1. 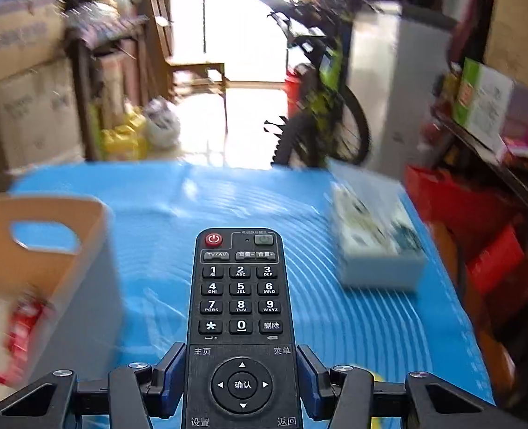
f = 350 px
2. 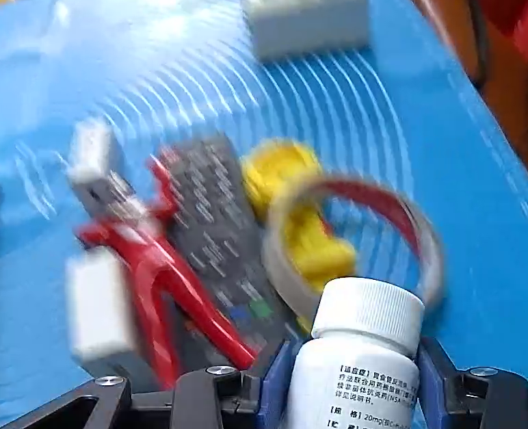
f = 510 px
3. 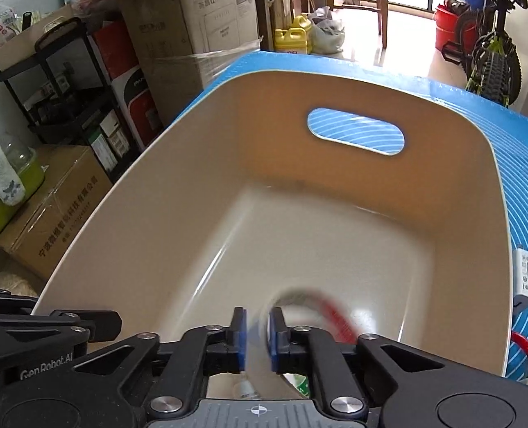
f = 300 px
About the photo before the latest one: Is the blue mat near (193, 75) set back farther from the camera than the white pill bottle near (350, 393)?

Yes.

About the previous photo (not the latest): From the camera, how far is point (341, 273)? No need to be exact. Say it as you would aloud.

Twenty-four centimetres.

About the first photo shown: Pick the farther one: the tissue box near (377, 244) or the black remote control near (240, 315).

The tissue box.

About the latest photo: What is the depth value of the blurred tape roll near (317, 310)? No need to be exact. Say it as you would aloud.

Twenty-two centimetres.

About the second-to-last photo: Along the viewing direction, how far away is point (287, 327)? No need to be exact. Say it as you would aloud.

Twenty-two centimetres.

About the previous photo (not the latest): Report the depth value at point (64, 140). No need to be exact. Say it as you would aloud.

Thirty-six centimetres.

